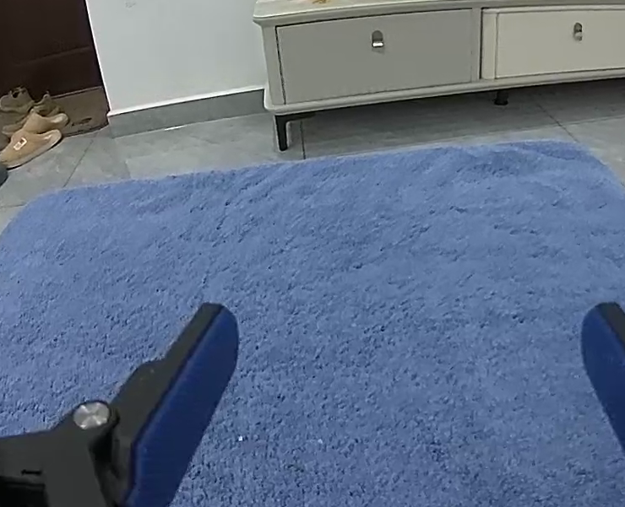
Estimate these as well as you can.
the spot at (160, 124) depth (from camera): 172.8 centimeters
lens-to-spot at (455, 461) distance: 23.9 centimeters
the spot at (111, 423) depth value: 8.5 centimeters
depth to the spot at (375, 171): 44.9 centimeters
the spot at (475, 46) depth beyond the spot at (448, 293): 102.7 centimeters
distance from camera to the spot at (467, 297): 32.3 centimeters
